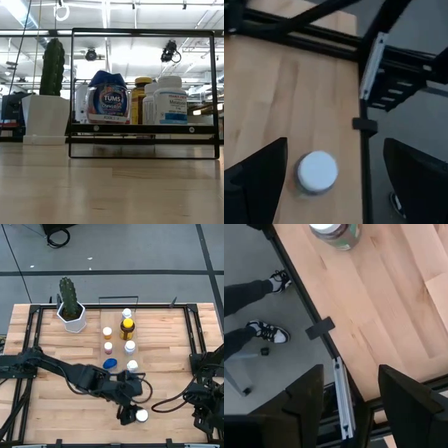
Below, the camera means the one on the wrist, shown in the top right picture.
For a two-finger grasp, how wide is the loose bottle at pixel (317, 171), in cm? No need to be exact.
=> approx. 6 cm
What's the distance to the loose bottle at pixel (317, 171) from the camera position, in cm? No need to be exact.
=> approx. 26 cm
